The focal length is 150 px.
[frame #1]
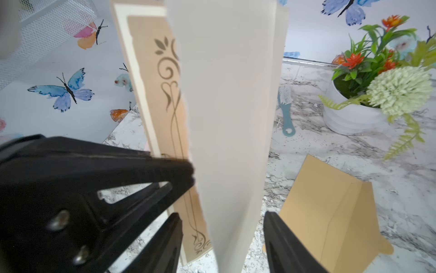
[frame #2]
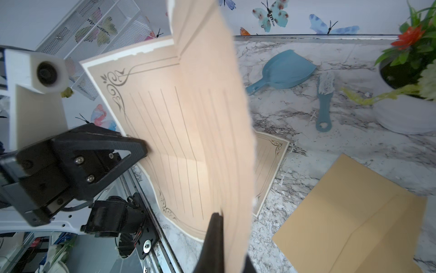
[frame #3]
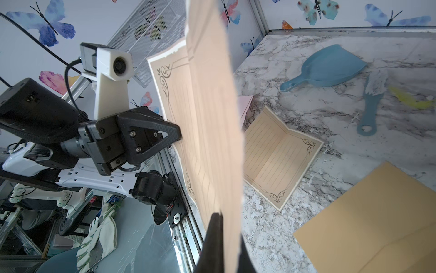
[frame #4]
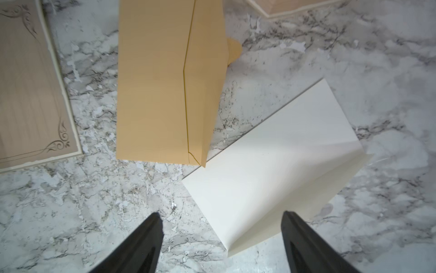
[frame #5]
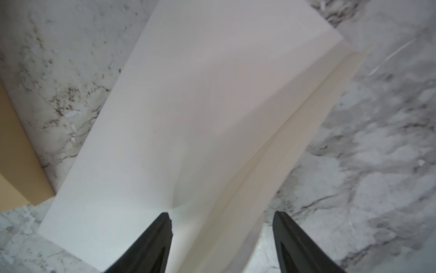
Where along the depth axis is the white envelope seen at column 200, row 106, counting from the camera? roughly 3.8 inches
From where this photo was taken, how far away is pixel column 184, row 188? roughly 4.2 inches
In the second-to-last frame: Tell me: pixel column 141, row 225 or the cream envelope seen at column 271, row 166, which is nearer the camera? pixel column 141, row 225
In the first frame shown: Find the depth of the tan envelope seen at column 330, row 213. roughly 11.8 inches
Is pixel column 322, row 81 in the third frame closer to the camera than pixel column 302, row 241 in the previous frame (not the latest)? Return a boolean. false
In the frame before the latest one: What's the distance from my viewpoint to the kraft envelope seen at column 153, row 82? roughly 7.5 inches
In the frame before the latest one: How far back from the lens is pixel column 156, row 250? roughly 3.6 inches
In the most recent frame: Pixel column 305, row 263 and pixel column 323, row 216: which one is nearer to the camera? pixel column 305, row 263
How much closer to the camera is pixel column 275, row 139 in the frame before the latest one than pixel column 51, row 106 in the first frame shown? 10.1 inches
